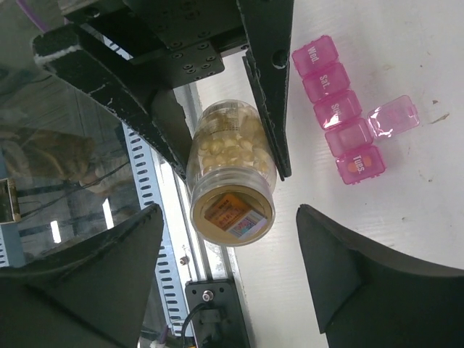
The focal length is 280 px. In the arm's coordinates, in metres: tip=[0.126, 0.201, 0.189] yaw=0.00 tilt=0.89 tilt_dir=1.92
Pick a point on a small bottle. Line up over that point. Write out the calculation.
Small bottle: pixel (230, 168)
Spot straight below the gripper: (230, 209)
Error right in the picture ~ 0.008 m
Error up in the picture ~ 0.022 m
Picture right, in the arm's axes = (cos(yaw), sin(yaw)) = (cos(0.00), sin(0.00)) = (1.000, 0.000)
Picture up, in the arm's axes = (-sin(yaw), cos(yaw)) = (0.000, 1.000)
Move = error right * picture right + error up * picture up = 0.008 * (1.000, 0.000) + 0.022 * (0.000, 1.000) = (0.008, 0.022) m
New position = tip + move = (0.126, 0.201) + (0.008, 0.022) = (0.134, 0.223) m
Distance to move = sqrt(0.008**2 + 0.022**2) = 0.023 m
Lined up before the move (within 0.02 m)? 0.023 >= 0.02, so no
